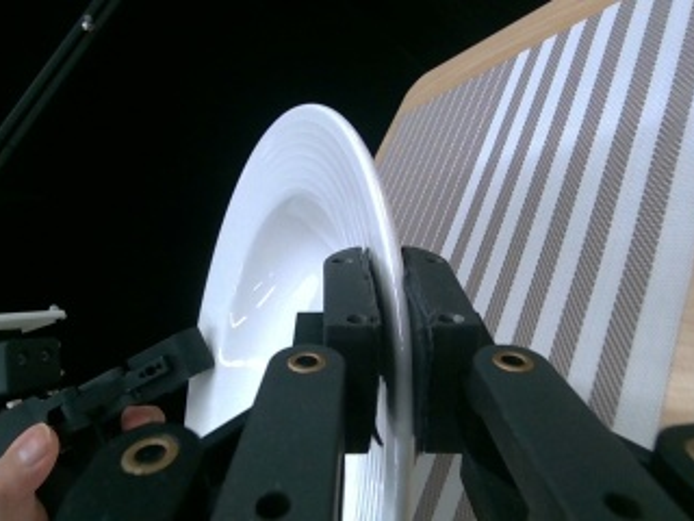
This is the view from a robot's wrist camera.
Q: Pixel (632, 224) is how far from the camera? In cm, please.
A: 20.8 cm
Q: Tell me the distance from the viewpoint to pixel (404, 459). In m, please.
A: 0.081 m
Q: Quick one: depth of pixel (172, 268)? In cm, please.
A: 102.2 cm
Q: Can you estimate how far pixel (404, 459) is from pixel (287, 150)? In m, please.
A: 0.129 m
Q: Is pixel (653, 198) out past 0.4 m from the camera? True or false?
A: false
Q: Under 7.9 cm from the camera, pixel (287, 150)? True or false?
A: false
